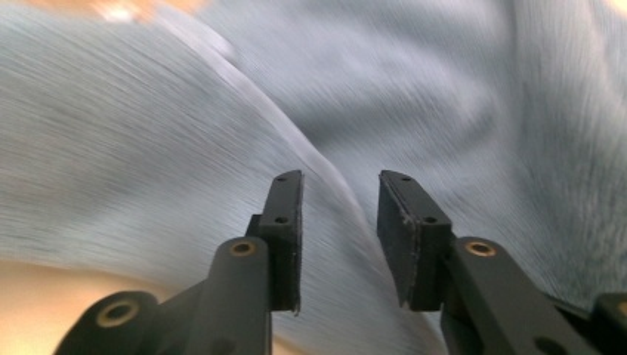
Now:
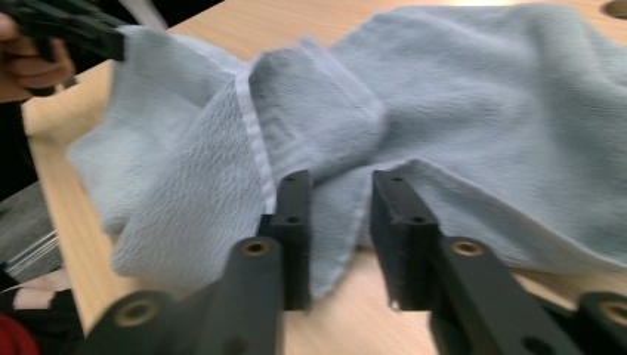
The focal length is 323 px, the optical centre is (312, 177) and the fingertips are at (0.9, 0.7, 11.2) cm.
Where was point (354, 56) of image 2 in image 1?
[247, 12]
